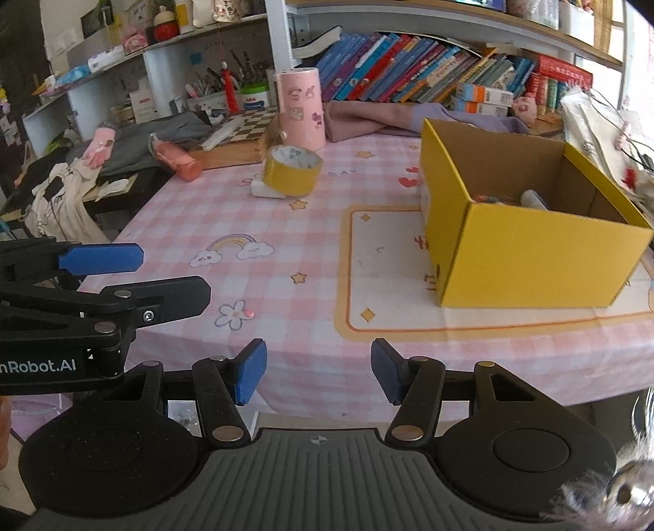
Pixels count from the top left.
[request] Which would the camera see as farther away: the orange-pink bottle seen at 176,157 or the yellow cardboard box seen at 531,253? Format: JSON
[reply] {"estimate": "orange-pink bottle"}
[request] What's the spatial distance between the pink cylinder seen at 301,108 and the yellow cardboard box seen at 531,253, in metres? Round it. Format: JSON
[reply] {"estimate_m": 0.45}
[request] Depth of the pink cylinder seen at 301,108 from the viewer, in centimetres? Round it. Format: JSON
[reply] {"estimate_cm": 50}
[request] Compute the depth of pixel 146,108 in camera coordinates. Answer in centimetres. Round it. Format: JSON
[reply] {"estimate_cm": 77}
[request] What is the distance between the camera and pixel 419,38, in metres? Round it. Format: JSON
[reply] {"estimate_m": 0.55}
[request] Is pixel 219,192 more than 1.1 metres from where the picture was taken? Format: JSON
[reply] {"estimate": false}
